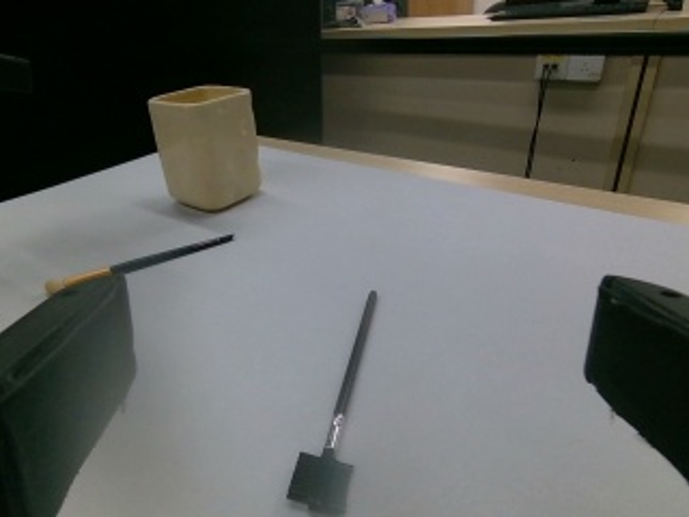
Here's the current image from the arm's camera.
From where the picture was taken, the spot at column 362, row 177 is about 21.1 in away.
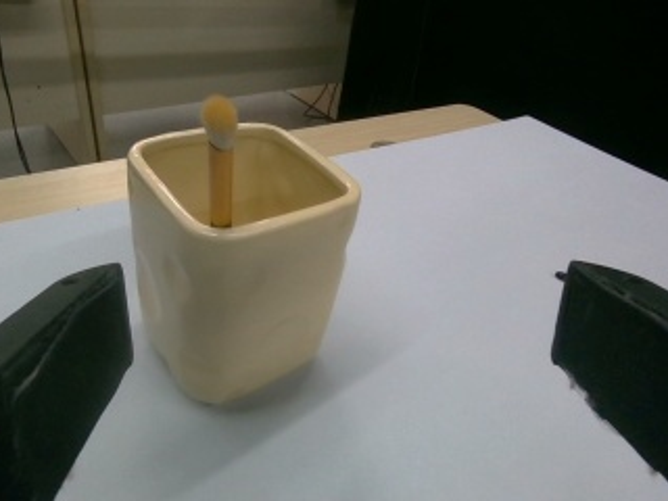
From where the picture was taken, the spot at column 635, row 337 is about 2.7 in away.
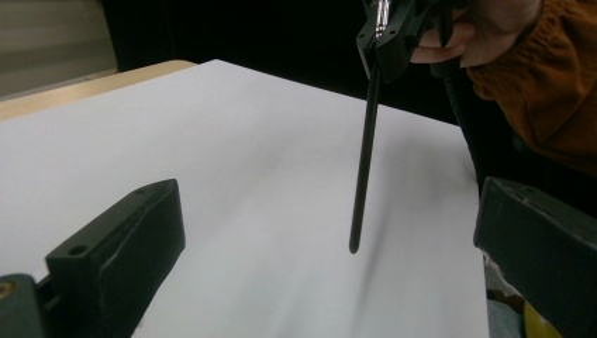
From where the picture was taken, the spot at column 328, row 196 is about 11.9 in away.
